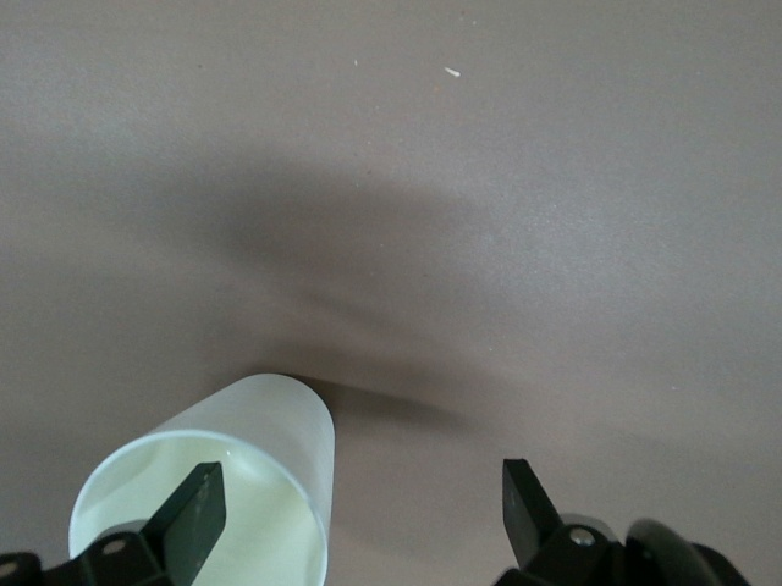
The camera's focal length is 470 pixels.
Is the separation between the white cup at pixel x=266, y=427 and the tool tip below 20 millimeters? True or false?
false

